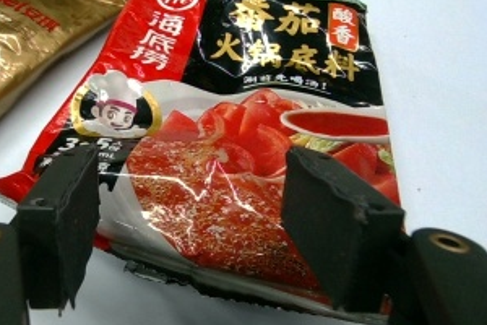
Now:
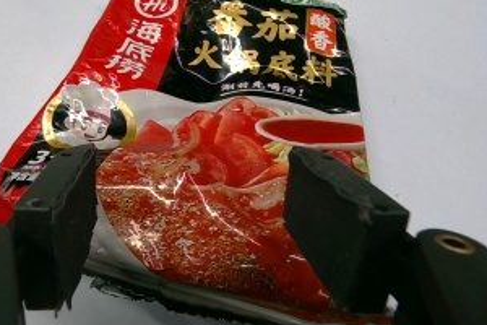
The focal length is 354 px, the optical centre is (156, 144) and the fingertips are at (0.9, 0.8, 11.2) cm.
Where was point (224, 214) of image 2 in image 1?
[254, 202]
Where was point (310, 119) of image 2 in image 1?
[335, 112]
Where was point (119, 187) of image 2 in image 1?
[150, 175]
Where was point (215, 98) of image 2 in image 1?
[238, 90]
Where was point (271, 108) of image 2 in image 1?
[295, 100]
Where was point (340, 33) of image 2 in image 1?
[361, 28]
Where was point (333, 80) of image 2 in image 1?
[355, 74]
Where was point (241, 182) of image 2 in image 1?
[268, 172]
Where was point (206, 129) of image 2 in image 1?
[231, 120]
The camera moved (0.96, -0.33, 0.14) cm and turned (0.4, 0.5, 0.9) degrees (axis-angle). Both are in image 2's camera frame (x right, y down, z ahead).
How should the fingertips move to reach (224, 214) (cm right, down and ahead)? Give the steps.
Same point in image 1: (254, 202)
Lens distortion: small
Corrected for the turn = (254, 202) rotated by (-0.4, -0.5, -0.9) degrees = (252, 203)
Disparity in x = 252 − 224 = 28 px
Pixels from centre = 252 − 156 = 96 px
Depth = (focal length × move right − pixels from centre × move ahead) ÷ disparity = (354 × 0.96 − 96 × 0.14) ÷ 28 = (339.84 − 13.44) ÷ 28 = 326.4 ÷ 28 = 11.7 cm
Right of the camera = (x − centre x) × depth ÷ focal length = (224 − 156) × 11.7 ÷ 354 = 2.2 cm
Down from the camera = (y − centre y) × depth ÷ focal length = (214 − 144) × 11.7 ÷ 354 = 2.3 cm
Offset = (right, down, depth) − fingertips = (2.2, 2.3, 11.7) − (0.9, 0.8, 11.2) = (1.3, 1.5, 0.5) cm
Would closing now pinch that exact spot? maybe
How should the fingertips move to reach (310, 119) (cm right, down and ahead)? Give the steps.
Same point in image 1: (335, 112)
Lens distortion: small
Corrected for the turn = (335, 112) rotated by (-0.4, -0.5, -0.9) degrees = (331, 112)
Disparity in x = 331 − 310 = 21 px
Pixels from centre = 331 − 156 = 175 px
Depth = (focal length × move right − pixels from centre × move ahead) ÷ disparity = (354 × 0.96 − 175 × 0.14) ÷ 21 = (339.84 − 24.5) ÷ 21 = 315.34 ÷ 21 = 15.0 cm
Right of the camera = (x − centre x) × depth ÷ focal length = (310 − 156) × 15.0 ÷ 354 = 6.5 cm
Down from the camera = (y − centre y) × depth ÷ focal length = (119 − 144) × 15.0 ÷ 354 = -1.1 cm
Offset = (right, down, depth) − fingertips = (6.5, -1.1, 15.0) − (0.9, 0.8, 11.2) = (5.6, -1.9, 3.8) cm
Would closing now pinch that exact spot? no
